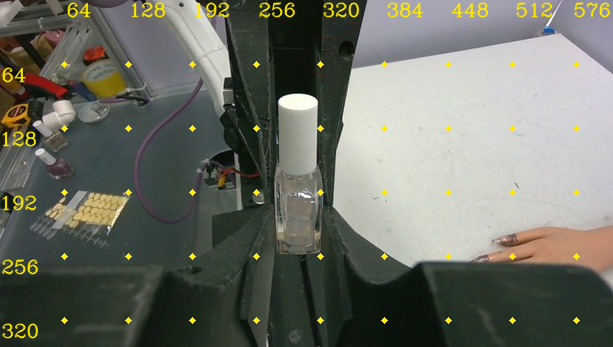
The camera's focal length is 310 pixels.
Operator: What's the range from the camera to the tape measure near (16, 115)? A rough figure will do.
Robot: 72 centimeters, roughly.
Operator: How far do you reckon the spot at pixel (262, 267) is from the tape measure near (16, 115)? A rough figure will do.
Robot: Roughly 92 centimeters.
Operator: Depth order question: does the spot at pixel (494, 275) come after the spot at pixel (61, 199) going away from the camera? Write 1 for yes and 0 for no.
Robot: 0
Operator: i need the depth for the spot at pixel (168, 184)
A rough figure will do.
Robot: Roughly 58 centimeters.
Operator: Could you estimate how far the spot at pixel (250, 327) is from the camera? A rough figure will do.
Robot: I'd say 7 centimeters.
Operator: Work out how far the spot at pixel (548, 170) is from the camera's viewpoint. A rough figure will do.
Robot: The depth is 54 centimeters.
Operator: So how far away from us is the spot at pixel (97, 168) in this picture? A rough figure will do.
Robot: Maybe 62 centimeters.
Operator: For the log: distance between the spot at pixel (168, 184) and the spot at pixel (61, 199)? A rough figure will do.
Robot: The distance is about 20 centimeters.
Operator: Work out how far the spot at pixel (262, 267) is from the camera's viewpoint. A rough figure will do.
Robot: I'd say 10 centimeters.
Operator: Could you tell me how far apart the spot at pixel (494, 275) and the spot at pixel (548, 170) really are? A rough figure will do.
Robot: Roughly 65 centimeters in a straight line.
